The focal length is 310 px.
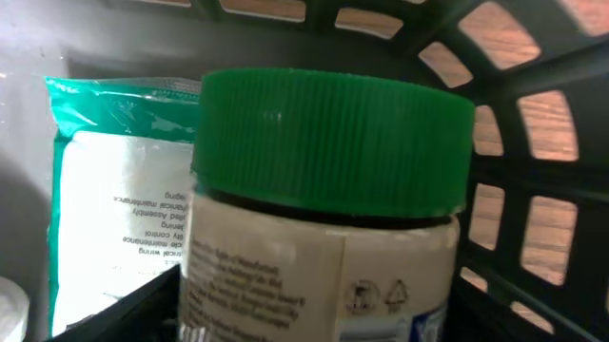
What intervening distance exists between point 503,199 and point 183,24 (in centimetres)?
11.9

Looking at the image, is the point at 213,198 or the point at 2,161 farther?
the point at 2,161

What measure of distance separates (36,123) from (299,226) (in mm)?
122

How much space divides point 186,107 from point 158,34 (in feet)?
0.091

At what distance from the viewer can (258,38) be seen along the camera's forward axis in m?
0.106

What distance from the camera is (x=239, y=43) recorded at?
108mm

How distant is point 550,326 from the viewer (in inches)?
3.08

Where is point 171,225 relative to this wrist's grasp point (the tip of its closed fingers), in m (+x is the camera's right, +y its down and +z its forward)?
(-0.047, -0.014, 0.014)

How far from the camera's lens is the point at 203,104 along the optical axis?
0.210 ft

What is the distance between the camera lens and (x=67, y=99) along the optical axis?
10.5 cm

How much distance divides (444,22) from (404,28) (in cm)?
1.2

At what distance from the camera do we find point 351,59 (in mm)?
109

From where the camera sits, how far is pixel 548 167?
0.263 feet

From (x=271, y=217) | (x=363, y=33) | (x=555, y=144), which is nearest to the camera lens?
(x=271, y=217)

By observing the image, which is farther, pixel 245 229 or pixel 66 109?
pixel 66 109

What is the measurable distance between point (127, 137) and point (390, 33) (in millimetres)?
94

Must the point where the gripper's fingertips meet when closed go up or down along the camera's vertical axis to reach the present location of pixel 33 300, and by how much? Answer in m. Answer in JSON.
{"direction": "down", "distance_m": 0.018}

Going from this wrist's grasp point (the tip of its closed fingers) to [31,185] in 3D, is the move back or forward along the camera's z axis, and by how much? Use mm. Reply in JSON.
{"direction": "forward", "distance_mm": 22}

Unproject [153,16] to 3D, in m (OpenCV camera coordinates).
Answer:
(-0.052, -0.052, 0.103)

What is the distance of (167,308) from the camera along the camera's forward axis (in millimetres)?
81

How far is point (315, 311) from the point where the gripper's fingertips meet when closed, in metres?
0.047

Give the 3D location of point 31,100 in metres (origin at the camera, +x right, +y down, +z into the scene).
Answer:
(-0.102, -0.027, 0.114)

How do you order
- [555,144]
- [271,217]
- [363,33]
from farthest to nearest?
1. [363,33]
2. [555,144]
3. [271,217]

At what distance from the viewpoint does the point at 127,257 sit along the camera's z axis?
109 millimetres

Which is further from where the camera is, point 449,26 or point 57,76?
point 57,76

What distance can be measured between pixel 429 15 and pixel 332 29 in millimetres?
32

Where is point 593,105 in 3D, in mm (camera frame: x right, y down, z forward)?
(61, -14, 65)
